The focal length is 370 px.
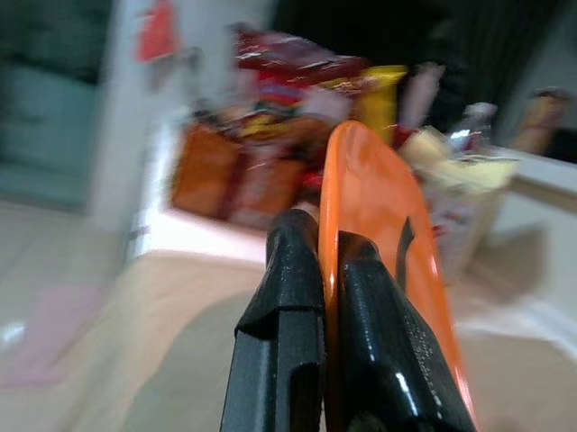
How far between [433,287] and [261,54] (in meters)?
0.370

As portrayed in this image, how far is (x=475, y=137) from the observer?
2.071 ft

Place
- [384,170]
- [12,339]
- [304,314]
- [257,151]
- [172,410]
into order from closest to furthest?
[304,314], [384,170], [172,410], [257,151], [12,339]

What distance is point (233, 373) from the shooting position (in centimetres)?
6.1

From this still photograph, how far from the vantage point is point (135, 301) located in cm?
30.2

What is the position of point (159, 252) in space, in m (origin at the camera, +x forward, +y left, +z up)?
(0.375, 0.136, -0.036)

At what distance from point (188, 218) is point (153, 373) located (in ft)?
0.917

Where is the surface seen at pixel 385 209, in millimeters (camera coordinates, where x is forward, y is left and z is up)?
(173, -44, 4)

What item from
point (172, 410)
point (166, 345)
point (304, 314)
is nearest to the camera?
point (304, 314)

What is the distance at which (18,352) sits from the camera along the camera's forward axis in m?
0.976

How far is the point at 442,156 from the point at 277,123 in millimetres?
283

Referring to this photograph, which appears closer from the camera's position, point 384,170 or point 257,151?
point 384,170

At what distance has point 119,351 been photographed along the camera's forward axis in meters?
0.261

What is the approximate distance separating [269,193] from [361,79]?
0.675 ft

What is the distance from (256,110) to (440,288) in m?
0.349

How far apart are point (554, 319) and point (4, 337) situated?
1.299 metres

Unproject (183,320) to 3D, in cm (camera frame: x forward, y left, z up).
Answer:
(28.5, 8.5, -8.1)

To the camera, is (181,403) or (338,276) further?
(181,403)

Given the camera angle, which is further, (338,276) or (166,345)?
(166,345)

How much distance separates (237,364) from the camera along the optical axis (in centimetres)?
6.2

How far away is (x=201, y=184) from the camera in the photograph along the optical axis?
0.490 metres

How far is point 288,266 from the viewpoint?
0.229 feet

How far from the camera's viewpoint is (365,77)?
518 millimetres
